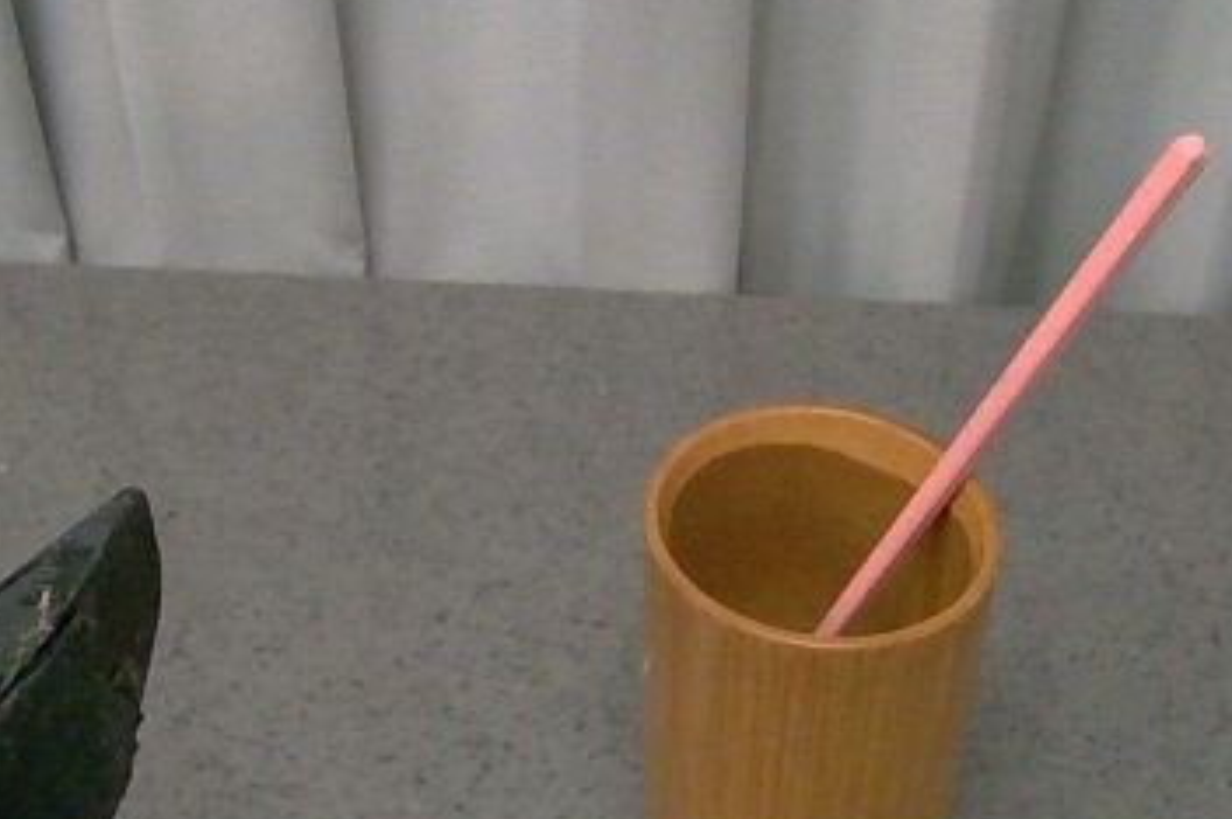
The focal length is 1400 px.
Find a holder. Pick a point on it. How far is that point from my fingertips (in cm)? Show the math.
Where the fingertips would meet: pixel (698, 530), depth ≈ 10.0 cm
Holder: pixel (820, 733), depth ≈ 30.6 cm
Forward = object depth - fingertip depth = 30.6 - 10.0 = 20.6 cm
Right of the fingertips ≈ 4.3 cm
Down from the fingertips ≈ 9.1 cm
Total distance = √(forward² + right² + down²) = √(20.6² + 4.3² + 9.1²) = 22.9 cm
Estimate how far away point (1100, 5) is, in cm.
61.1
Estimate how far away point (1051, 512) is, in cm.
51.2
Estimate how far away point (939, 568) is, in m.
0.336
